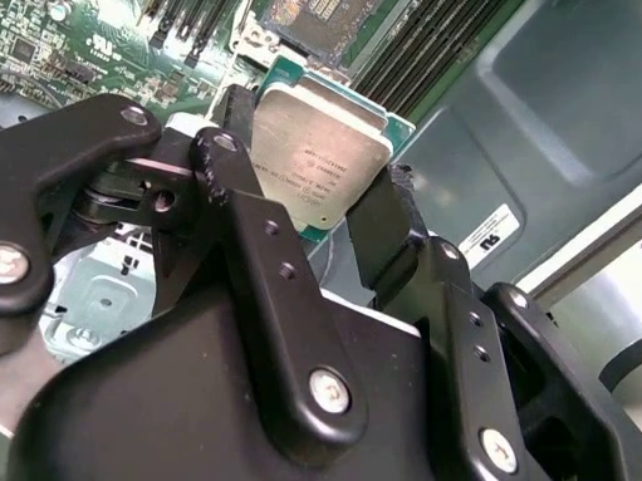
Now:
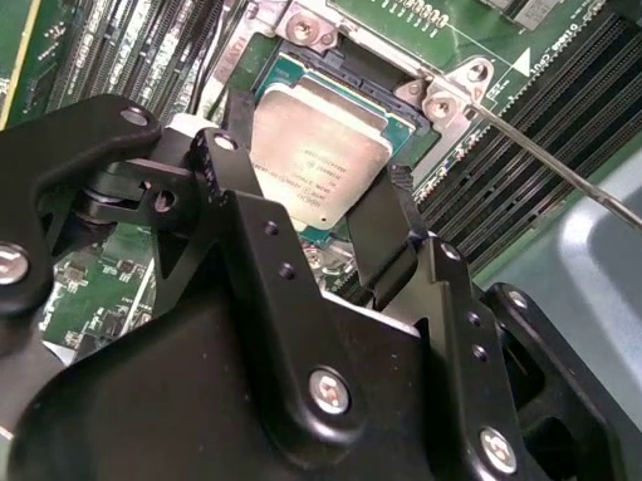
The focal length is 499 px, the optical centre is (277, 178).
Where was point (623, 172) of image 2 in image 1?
[512, 21]
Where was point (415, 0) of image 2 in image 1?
out of view
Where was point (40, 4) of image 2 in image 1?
out of view
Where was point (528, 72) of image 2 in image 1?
out of view
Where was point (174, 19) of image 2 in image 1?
out of view
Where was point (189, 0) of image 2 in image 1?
out of view
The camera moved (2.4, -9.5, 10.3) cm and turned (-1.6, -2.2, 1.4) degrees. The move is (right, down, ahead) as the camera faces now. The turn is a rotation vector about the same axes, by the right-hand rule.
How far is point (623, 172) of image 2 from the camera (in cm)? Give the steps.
Match in image 1: (512, 21)
Lens distortion: small
Without the rotation = (512, 21) rotated by (1.6, 2.2, -1.4) degrees = (534, -4)
Shift in y = -4 − 172 = -176 px
Pixels from centre = -4 − 178 = -182 px
Depth = (focal length × move down − pixels from centre × move ahead) / shift = (499 × (-9.5) − (-182) × 10.3) / (-176) = (-4740.5 − (-1874.6)) / (-176) = -2865.9 / (-176) = 16.3 cm
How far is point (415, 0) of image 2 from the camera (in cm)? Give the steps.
Match in image 1: out of view, so can't triangulate
Depth by eye ≈ 13.0 cm
